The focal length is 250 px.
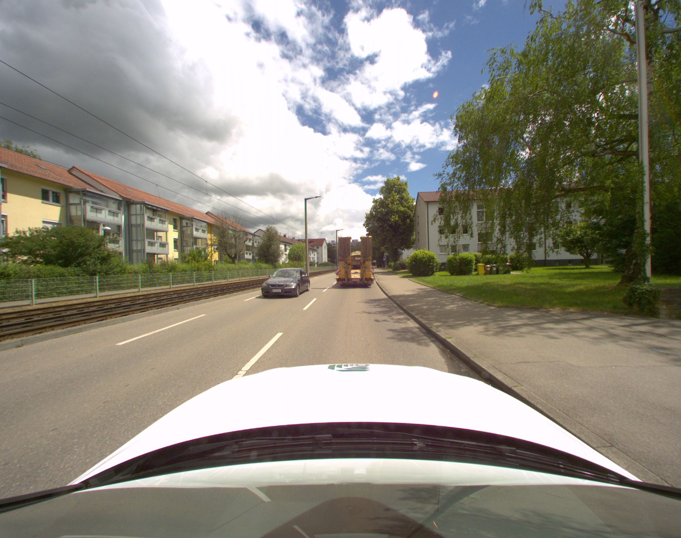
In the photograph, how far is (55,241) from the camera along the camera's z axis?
1415cm

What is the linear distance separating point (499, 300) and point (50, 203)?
3271cm

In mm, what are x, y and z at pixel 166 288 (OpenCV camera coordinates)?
(-12697, 1494, 18136)

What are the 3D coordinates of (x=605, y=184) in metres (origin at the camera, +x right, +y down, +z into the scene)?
(11.92, -3.74, 11.66)

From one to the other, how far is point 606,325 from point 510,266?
21.7 feet

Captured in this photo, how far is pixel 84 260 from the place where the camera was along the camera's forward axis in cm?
1539

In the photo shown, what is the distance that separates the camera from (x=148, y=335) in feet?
18.4

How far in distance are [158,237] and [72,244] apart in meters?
17.6

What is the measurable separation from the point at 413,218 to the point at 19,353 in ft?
147

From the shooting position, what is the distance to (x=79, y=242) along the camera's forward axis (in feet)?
47.3

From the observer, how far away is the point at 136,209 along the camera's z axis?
26356 mm

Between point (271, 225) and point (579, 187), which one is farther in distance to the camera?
point (271, 225)

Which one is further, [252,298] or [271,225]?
[271,225]

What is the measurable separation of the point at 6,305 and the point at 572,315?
19.7m

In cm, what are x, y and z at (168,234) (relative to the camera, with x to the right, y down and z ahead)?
(-2243, -412, 3230)

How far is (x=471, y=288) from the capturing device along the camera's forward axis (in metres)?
12.0

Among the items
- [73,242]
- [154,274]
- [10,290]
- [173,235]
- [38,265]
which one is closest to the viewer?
[10,290]

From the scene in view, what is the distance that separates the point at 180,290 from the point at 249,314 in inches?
513

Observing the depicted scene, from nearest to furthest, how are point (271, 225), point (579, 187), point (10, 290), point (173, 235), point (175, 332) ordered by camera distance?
point (175, 332) < point (579, 187) < point (10, 290) < point (173, 235) < point (271, 225)

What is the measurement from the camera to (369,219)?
43.9 metres

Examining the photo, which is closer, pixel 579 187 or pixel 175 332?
pixel 175 332

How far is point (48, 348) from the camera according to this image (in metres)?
4.69

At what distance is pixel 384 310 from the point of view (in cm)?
862
